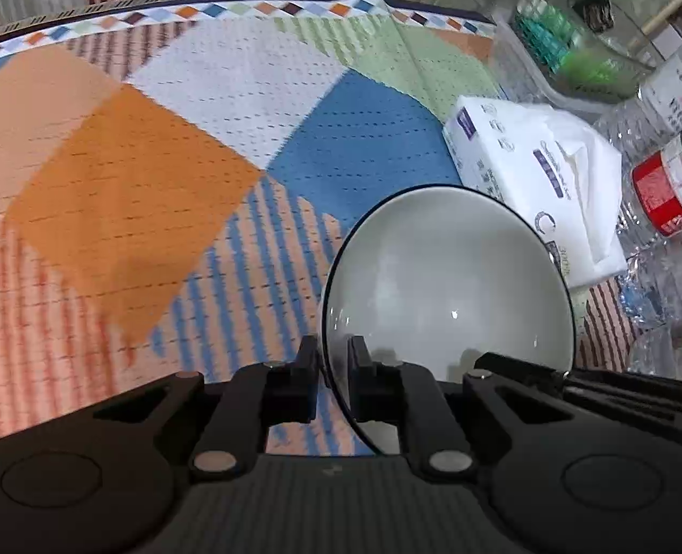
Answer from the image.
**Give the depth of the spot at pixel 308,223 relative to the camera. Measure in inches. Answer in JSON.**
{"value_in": 9.0}

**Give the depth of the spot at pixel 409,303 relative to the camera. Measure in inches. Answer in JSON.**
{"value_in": 7.1}

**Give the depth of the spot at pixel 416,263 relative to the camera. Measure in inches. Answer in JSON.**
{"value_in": 7.0}

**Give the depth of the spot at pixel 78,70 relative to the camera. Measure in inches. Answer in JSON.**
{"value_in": 8.6}

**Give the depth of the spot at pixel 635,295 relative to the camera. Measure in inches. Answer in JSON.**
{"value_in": 10.4}

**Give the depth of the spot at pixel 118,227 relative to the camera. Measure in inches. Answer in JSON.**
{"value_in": 7.7}

